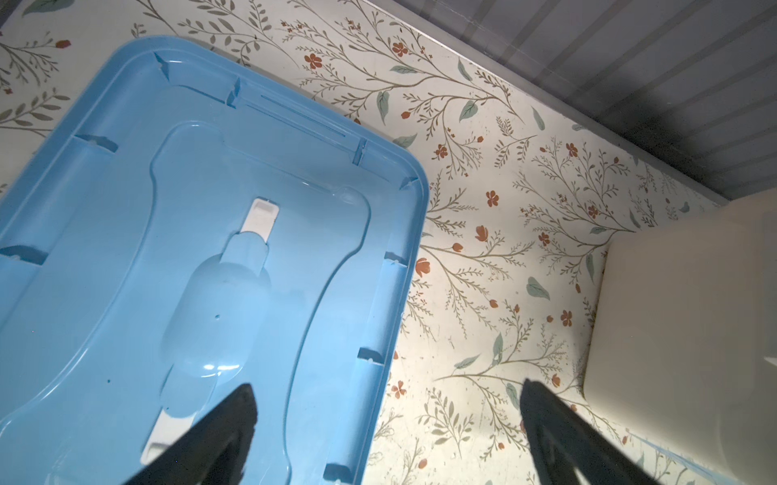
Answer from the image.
The approach-axis offset between the TCP and the blue lid is 8 cm.
Measured against the claw, the blue lid lies left.
